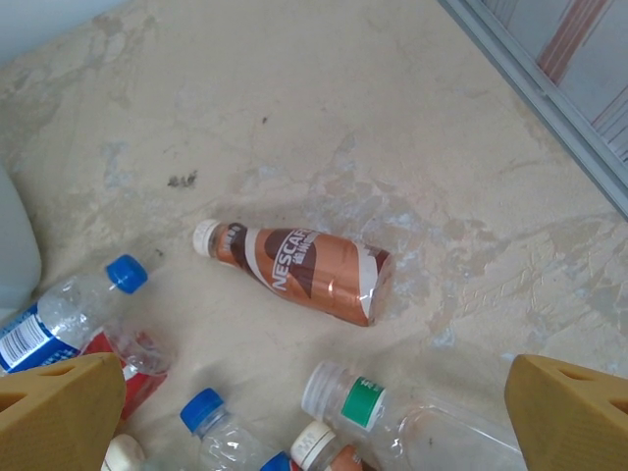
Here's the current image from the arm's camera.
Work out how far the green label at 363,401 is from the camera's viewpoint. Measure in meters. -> 0.254
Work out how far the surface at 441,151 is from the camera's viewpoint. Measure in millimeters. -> 347
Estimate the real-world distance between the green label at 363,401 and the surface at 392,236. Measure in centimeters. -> 13.6
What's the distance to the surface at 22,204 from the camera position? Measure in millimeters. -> 376
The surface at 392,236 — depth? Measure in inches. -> 13.0
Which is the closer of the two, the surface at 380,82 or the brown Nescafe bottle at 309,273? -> brown Nescafe bottle at 309,273
